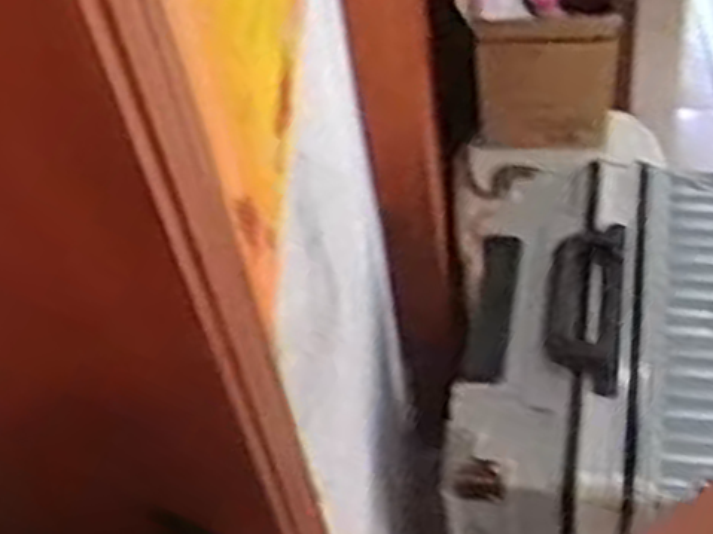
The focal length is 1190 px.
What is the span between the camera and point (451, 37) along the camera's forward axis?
4.909 feet

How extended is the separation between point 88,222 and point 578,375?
728mm

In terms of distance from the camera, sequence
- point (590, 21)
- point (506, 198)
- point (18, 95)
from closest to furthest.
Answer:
point (18, 95) → point (506, 198) → point (590, 21)

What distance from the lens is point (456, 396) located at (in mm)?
1104

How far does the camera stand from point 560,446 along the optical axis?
105.8 centimetres

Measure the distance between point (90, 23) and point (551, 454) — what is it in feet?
2.517

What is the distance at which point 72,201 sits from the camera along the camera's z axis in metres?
0.431

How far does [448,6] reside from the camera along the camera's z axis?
147.4 cm

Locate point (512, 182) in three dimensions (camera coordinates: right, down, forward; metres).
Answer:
(0.170, -0.092, 1.285)

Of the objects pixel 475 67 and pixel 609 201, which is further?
pixel 475 67

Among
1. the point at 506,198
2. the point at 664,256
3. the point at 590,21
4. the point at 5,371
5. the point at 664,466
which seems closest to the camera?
the point at 5,371

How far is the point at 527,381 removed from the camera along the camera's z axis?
109.9 centimetres

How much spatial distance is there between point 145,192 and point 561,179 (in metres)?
0.901

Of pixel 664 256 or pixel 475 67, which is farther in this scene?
pixel 475 67

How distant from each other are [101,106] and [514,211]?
2.959 feet

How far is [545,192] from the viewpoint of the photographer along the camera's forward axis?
1.273m

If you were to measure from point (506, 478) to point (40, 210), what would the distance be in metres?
0.702

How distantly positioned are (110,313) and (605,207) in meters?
0.824

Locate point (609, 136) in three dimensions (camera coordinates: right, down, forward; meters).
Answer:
(0.367, -0.190, 1.710)

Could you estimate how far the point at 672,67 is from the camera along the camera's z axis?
2.227 metres

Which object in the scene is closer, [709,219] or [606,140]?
[709,219]

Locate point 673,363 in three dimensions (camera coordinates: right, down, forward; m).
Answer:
(0.293, 0.089, 1.087)

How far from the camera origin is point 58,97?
394 millimetres
